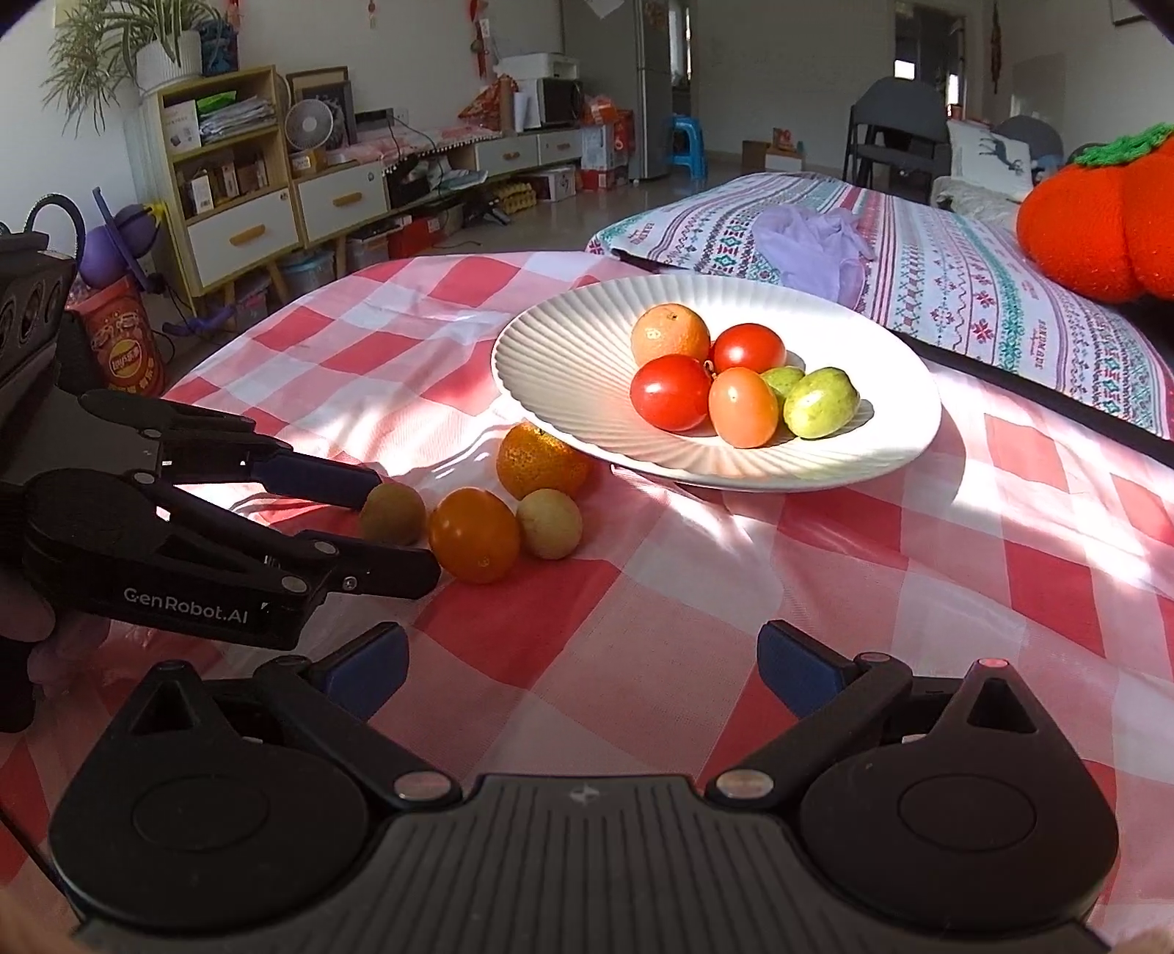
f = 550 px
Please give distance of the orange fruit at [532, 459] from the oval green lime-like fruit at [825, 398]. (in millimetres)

Roughly 123 mm

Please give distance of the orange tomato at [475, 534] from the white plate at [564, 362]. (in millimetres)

Roughly 121 mm

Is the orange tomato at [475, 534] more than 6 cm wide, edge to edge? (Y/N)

N

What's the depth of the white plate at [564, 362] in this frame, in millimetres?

Roughly 267 mm

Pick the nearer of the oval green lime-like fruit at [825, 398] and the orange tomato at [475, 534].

The orange tomato

